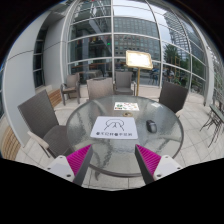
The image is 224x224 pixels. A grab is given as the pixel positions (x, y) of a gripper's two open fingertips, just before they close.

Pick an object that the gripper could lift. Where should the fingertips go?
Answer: [[146, 126], [157, 128]]

